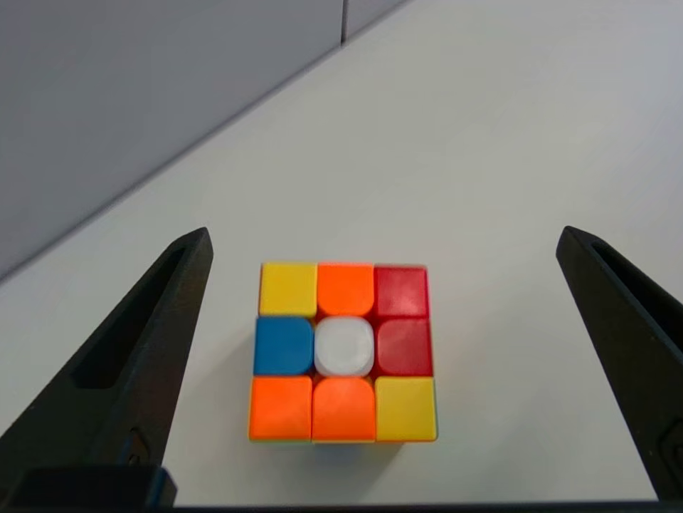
* **estimated depth of the spot at (x=461, y=97) (inches):** 10.5
* **the spot at (x=667, y=218) distance to camera (inches):** 9.4
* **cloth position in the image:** can't see any cloth
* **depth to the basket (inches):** not in the image
